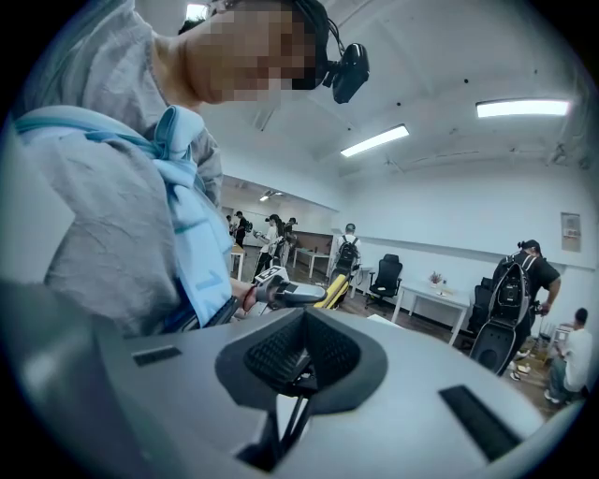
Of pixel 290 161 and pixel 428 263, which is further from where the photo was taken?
pixel 290 161

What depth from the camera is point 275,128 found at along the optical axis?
2473mm

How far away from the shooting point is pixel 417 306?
218.9 centimetres

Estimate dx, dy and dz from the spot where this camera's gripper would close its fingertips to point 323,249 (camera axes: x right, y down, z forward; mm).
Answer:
(659, 364, 4335)

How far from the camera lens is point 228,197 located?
4.421 m

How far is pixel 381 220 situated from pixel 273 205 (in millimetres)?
3670

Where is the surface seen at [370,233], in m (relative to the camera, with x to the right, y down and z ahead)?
(1.630, -0.067, 3.239)

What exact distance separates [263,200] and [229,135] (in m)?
2.872

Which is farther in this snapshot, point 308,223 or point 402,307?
point 308,223

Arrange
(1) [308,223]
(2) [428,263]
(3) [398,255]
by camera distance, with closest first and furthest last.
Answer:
(2) [428,263]
(3) [398,255]
(1) [308,223]

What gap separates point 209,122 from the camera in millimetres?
1975

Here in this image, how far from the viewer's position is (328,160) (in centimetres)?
328.6

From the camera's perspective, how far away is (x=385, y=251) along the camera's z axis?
9.667ft

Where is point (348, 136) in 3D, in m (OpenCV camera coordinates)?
(0.907, -1.986, 2.394)

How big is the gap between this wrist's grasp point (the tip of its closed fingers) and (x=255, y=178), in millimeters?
2979

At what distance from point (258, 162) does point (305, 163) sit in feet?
3.654

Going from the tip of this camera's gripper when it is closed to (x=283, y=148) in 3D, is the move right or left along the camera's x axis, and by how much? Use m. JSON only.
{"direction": "left", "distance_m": 0.426}

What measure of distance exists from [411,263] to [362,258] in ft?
3.875

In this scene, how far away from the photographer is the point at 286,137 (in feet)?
9.004

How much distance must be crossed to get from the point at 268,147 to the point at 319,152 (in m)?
1.227

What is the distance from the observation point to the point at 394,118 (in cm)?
162.1

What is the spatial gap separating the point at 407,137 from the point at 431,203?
131.2 centimetres

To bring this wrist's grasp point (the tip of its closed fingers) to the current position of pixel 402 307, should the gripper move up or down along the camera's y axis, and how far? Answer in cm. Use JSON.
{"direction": "down", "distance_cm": 146.1}

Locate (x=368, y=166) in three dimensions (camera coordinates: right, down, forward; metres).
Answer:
(1.524, -1.637, 2.933)

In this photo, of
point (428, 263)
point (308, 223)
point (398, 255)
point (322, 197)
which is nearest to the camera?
point (428, 263)

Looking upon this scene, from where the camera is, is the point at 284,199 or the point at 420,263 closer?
the point at 420,263

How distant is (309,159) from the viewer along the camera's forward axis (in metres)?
3.171
